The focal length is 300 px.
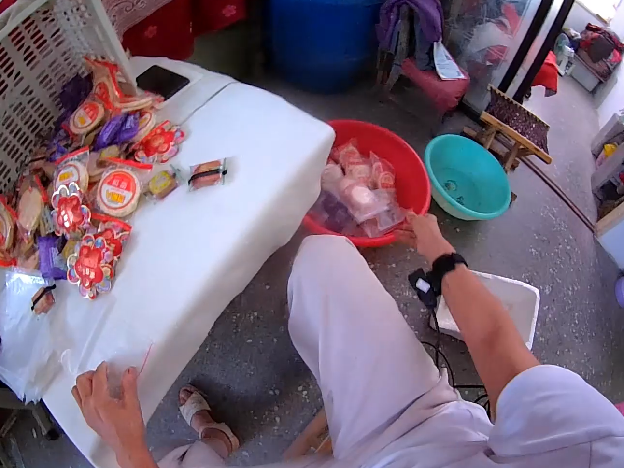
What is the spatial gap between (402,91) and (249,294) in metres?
0.999

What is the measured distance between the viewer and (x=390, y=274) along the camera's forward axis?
0.915 m

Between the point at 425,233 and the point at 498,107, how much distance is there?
0.800m

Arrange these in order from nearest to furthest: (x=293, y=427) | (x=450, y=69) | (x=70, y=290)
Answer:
1. (x=70, y=290)
2. (x=293, y=427)
3. (x=450, y=69)

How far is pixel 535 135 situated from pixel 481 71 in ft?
1.412

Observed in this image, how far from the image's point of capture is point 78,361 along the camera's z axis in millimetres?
304

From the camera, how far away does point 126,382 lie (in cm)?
29.1

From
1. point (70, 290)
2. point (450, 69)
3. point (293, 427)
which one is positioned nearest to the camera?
point (70, 290)

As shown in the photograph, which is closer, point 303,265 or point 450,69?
point 303,265

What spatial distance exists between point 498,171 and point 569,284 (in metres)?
0.583

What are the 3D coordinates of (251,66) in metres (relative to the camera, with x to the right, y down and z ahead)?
(-0.285, -0.819, 1.267)

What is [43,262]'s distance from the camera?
1.117ft

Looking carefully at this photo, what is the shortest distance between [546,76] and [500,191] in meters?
0.818

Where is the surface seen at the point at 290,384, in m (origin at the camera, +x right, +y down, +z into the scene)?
(-0.056, 0.415, 0.750)

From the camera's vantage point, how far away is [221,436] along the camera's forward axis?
590mm

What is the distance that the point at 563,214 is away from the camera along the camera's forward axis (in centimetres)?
105.8

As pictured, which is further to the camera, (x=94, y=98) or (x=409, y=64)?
(x=409, y=64)

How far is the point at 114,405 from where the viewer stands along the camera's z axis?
25.4cm

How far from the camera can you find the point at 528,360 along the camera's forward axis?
9.32 inches

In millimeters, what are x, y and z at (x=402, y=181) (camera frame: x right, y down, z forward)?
(319, -186, 1010)

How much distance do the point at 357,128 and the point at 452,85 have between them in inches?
18.35

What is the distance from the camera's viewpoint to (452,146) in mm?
1046
